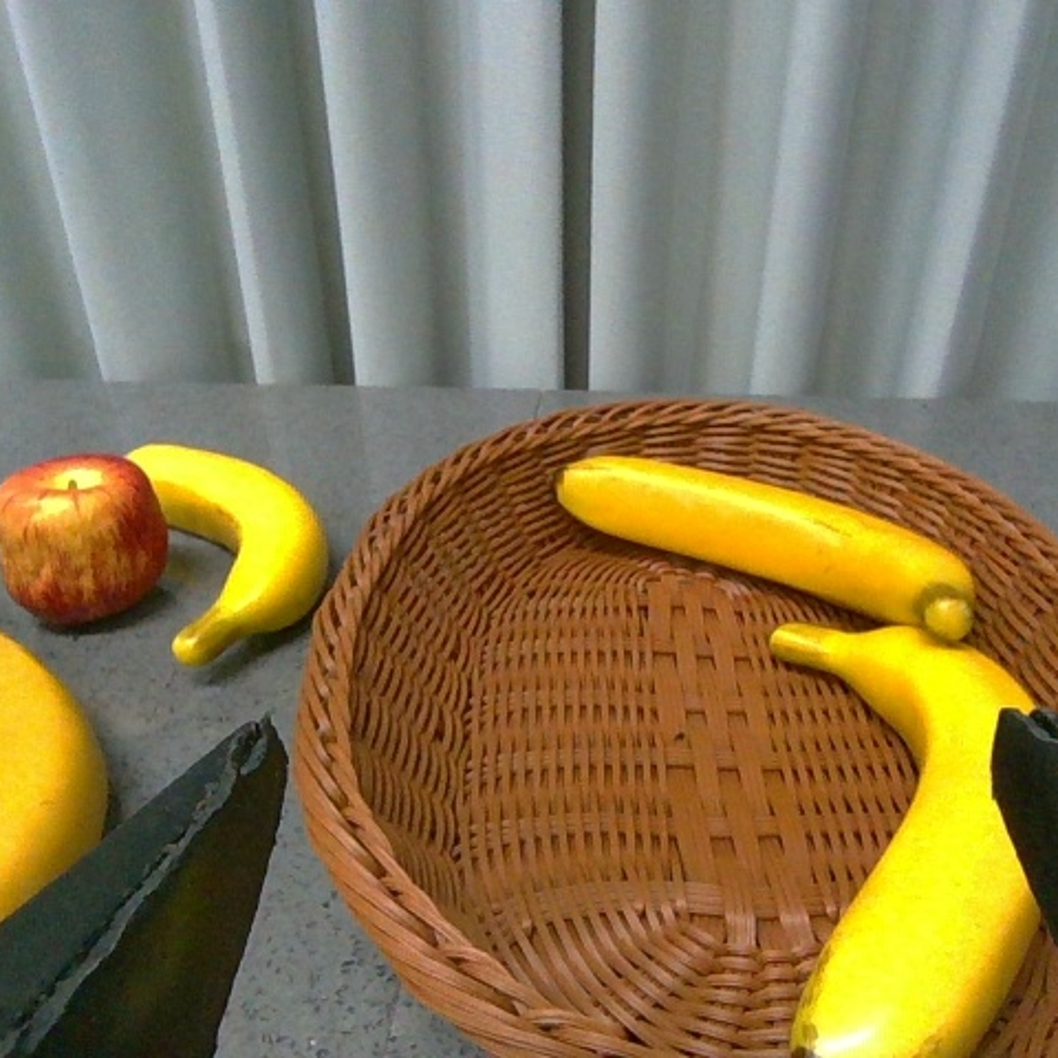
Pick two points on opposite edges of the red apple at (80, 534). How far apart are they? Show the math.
Real size ≈ 7.1 cm
Opposite edges: (61, 457), (100, 615)
Size in the image = √((100 − 61)² + (615 − 457)²) = 163 px
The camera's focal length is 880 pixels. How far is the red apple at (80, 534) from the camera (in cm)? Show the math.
Depth = focal length × real size ÷ size in the image = 880 × 7.1 ÷ 163 = 38.3 cm
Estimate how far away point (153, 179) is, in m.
0.591
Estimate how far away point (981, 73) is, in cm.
52.0
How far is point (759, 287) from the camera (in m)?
0.607
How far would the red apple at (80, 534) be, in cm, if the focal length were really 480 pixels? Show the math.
Depth = focal length × real size ÷ size in the image = 480 × 7.1 ÷ 163 = 20.9 cm
